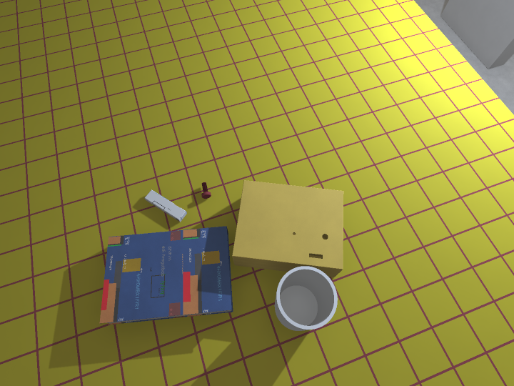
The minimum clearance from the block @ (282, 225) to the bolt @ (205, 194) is 5.4 cm.
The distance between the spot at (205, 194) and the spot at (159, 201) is 7.4 cm.
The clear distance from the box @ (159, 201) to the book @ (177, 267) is 2.4 cm.
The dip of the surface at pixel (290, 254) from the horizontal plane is 0°.
